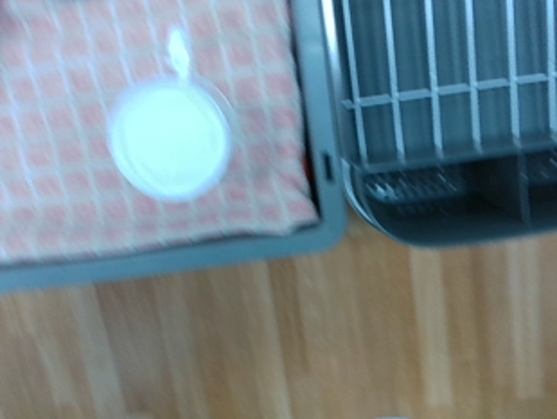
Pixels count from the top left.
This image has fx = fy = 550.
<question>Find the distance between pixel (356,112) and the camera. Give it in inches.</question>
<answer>It's about 17.0 in away.</answer>
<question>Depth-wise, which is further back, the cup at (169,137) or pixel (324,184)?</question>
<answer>That's pixel (324,184).</answer>
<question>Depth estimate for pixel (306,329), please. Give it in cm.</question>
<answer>Around 52.9 cm.</answer>
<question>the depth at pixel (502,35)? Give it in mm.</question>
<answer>Its depth is about 429 mm.</answer>
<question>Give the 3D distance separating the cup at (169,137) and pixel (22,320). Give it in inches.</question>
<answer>12.4 in or so.</answer>
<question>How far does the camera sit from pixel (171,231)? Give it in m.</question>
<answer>Somewhere near 0.390 m.</answer>
